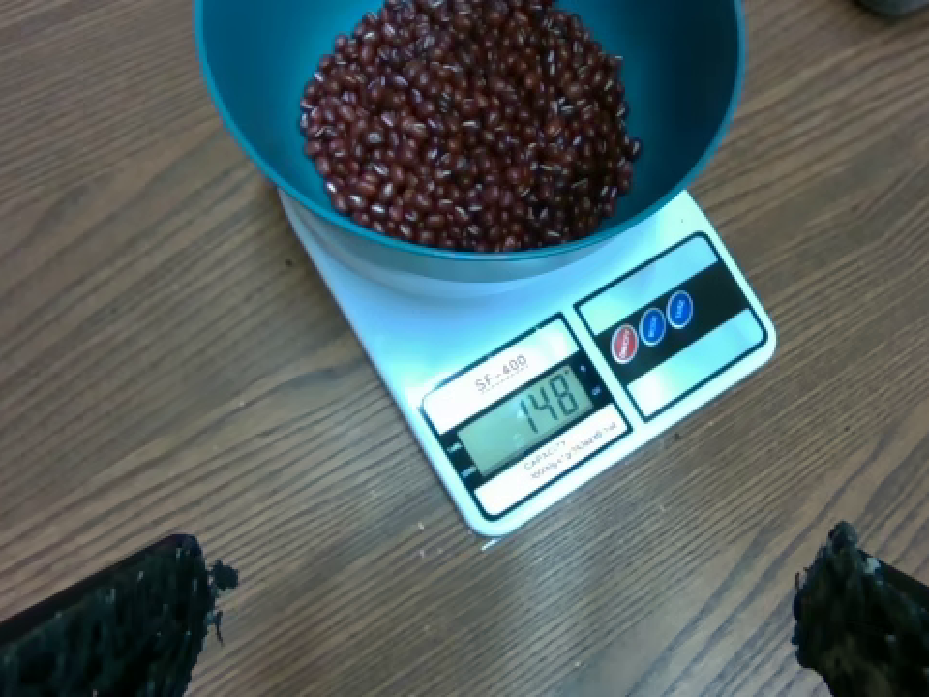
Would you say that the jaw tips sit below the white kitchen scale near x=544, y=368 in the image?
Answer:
Yes.
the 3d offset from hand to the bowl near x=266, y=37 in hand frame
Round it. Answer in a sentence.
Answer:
For the jaws to reach the bowl, they need to travel 9 centimeters left, 7 centimeters up and 17 centimeters forward.
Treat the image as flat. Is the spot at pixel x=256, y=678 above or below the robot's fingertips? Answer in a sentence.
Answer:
The spot at pixel x=256, y=678 appears below the robot's fingertips in the image.
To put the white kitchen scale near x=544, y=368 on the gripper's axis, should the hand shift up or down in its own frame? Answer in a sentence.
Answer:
To aim directly at the white kitchen scale near x=544, y=368, the end effector must shift, in its own frame, down.
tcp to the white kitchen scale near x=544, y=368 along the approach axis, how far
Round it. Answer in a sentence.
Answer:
The approach-axis offset between the TCP and the white kitchen scale is 15 centimeters.
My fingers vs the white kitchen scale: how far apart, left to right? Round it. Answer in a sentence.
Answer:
The side offset from the fingertips to the white kitchen scale works out to 1 centimeter right.
